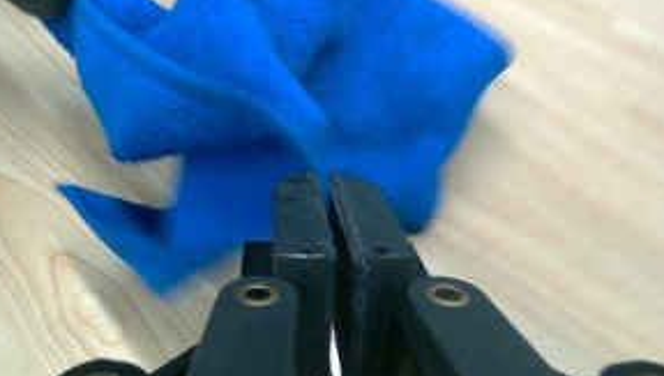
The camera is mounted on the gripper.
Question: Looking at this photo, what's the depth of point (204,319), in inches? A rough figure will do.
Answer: 7 in

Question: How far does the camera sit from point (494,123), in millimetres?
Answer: 232 mm

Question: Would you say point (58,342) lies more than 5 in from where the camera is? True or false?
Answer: true

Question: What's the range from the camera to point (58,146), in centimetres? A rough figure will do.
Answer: 21 cm

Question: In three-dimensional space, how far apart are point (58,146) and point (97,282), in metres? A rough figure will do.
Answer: 0.07 m

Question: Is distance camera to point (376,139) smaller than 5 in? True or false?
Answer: false

